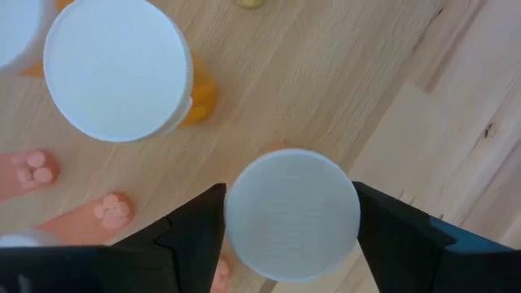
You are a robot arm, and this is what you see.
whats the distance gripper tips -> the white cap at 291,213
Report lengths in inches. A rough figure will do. 1
